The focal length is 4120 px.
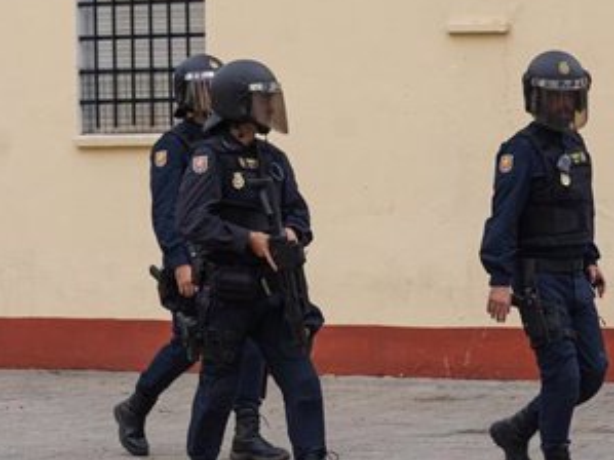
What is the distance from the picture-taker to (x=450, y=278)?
87.0 feet

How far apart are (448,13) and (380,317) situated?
6.67 ft

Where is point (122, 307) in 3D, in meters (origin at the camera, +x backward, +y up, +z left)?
(-27.86, -0.52, 1.25)

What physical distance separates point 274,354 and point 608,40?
31.0 ft

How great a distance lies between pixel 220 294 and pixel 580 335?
64.3 inches

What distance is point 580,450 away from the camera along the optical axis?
2108 cm

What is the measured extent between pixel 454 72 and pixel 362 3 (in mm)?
861

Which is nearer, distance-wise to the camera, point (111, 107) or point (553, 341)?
point (553, 341)

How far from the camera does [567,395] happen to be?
17.1 m

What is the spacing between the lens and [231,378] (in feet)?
55.6

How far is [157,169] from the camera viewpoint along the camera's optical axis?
19880mm

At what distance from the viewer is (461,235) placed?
26543mm

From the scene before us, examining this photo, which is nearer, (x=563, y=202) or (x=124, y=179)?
(x=563, y=202)

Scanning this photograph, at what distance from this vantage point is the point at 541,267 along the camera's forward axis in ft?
56.4

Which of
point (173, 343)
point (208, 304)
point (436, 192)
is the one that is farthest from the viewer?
point (436, 192)

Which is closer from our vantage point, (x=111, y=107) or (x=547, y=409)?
(x=547, y=409)

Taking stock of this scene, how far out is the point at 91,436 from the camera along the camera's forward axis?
2267 cm

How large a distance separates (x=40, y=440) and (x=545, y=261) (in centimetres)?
579

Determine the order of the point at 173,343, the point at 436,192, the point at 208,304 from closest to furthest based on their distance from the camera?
the point at 208,304 < the point at 173,343 < the point at 436,192

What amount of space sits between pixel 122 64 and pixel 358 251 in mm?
2349

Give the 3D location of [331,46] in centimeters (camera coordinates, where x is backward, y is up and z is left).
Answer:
(-2705, 121, -16)

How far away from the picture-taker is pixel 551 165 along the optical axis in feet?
56.5

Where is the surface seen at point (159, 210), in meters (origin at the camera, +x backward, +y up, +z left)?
(-19.76, 0.09, 0.71)
